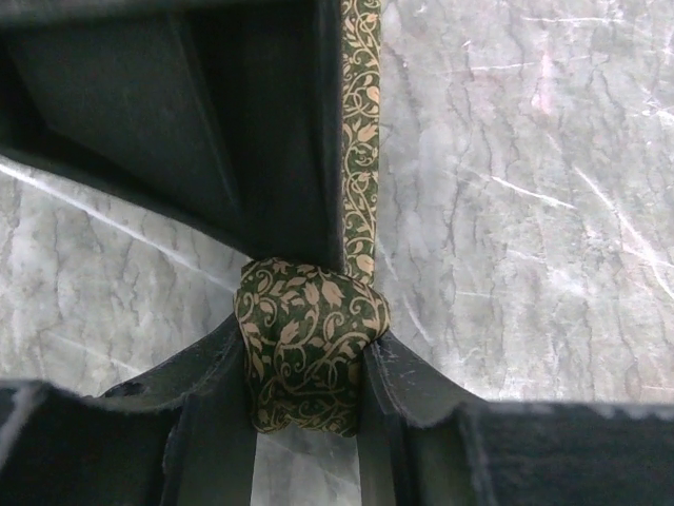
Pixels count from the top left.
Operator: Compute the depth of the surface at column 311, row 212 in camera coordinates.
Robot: Somewhere near 10.6 centimeters.
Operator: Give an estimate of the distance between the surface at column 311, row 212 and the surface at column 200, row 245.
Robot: Roughly 6.7 centimeters.
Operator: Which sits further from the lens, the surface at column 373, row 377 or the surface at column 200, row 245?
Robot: The surface at column 200, row 245.
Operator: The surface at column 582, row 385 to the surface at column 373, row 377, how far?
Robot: approx 10.7 centimeters
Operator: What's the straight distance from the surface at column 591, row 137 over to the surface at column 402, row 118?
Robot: The distance is about 7.1 centimeters.
